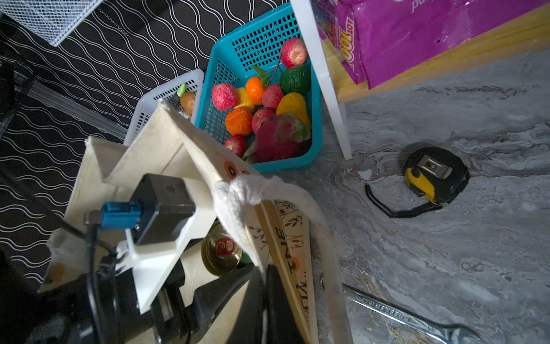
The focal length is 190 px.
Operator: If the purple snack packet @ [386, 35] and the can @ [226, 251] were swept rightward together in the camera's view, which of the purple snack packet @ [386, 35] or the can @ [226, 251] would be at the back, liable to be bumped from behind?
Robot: the can
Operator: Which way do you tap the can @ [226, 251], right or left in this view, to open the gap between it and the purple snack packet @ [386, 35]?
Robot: left
